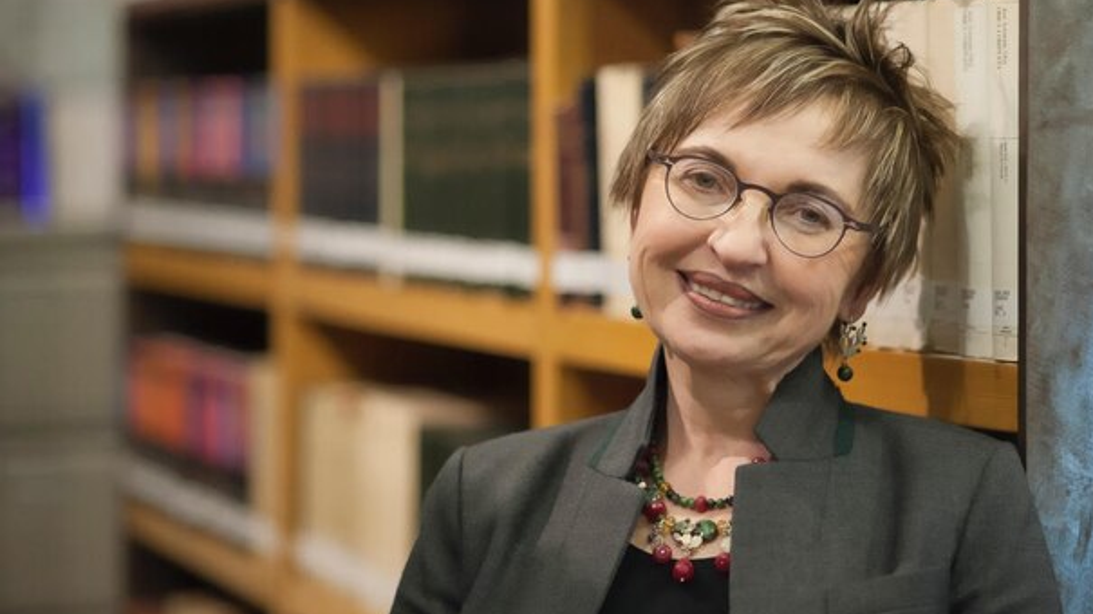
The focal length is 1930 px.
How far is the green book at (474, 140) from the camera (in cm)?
296.7
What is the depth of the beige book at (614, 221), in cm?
252.3
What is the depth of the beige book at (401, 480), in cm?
322.1
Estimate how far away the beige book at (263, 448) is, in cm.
377.9
